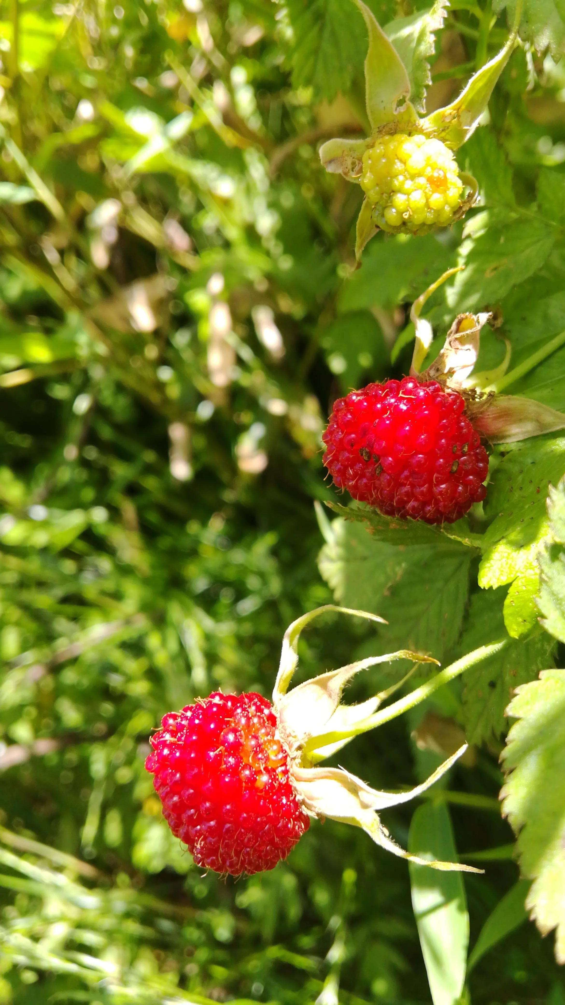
How wide is the ripe red raspberry at (x=227, y=783) from the gripper's point of view? (in cm) Answer in JSON.
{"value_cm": 1.9}
Width across the unripe yellow raspberry at (x=411, y=183), please. (in cm) Answer in JSON.
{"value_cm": 1.2}
Measure longest side of the thin green stem at (x=409, y=699). (in cm) Answer in JSON.
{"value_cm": 2.4}
open gripper how much for the curled sepal at (x=363, y=802)? (in cm) Answer in JSON.
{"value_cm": 0.4}
depth of the curled sepal at (x=363, y=802)
(in cm) Answer in JSON.
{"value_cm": 11.6}
Report the depth value at the thin green stem at (x=409, y=699). (in cm) Answer in JSON.
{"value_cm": 11.0}
